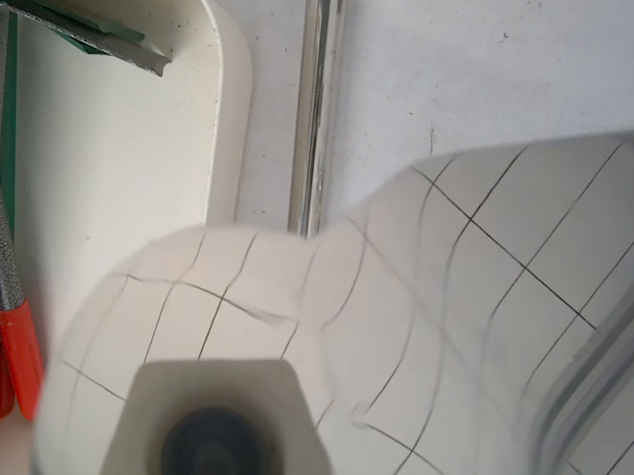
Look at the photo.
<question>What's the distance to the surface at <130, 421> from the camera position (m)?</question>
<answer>0.090 meters</answer>
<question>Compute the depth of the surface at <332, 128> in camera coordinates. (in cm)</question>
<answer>26.3 centimeters</answer>
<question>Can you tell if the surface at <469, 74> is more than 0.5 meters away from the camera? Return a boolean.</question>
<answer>false</answer>
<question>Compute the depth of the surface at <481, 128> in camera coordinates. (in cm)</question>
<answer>26.7 centimeters</answer>
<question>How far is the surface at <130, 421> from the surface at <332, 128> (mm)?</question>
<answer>202 millimeters</answer>
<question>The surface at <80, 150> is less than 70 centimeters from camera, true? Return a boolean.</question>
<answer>true</answer>
